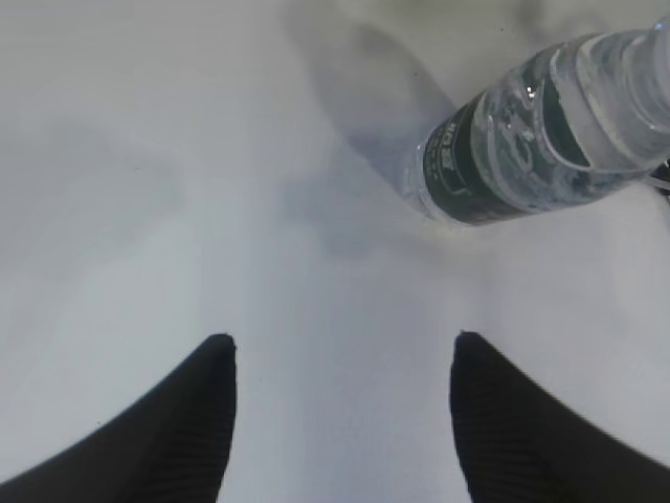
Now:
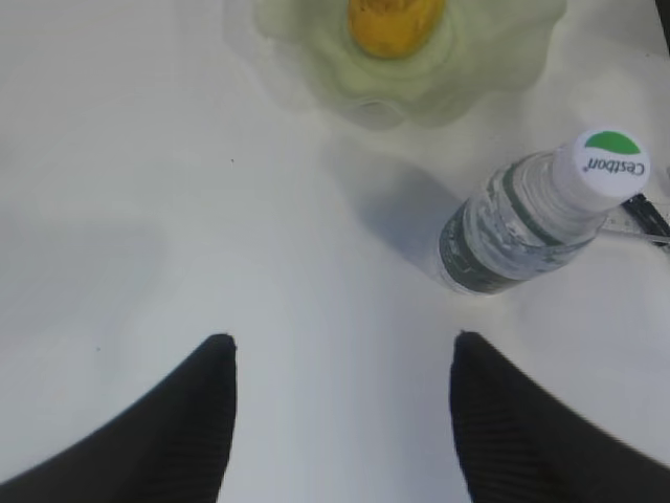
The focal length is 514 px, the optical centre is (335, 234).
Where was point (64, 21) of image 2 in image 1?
out of view
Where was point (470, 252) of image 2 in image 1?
[474, 167]
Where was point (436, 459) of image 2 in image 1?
[377, 410]
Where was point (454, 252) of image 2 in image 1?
[447, 165]
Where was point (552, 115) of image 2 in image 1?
[575, 15]
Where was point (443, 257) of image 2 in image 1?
[426, 171]
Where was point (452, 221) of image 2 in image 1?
[450, 123]
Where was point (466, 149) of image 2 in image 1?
[469, 39]
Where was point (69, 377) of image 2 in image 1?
out of view
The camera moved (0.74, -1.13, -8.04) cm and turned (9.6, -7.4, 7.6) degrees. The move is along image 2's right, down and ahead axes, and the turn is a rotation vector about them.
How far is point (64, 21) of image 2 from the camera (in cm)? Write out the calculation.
Same point in image 1: out of view, so can't triangulate
Estimated depth ≈ 40.1 cm
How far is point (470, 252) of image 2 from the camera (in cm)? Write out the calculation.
Same point in image 1: (474, 167)
Lens distortion: small
Without the rotation = (474, 167) rotated by (-9.6, 7.4, -7.6) degrees = (541, 229)
Disparity in x = 541 − 470 = 71 px
Pixels from centre = 541 − 335 = 206 px
Depth = (focal length × move right − pixels from centre × move ahead) ÷ disparity = (514 × 0.74 − 206 × (-8.04)) ÷ 71 = (380.36 − (-1656.24)) ÷ 71 = 2036.6 ÷ 71 = 28.7 cm
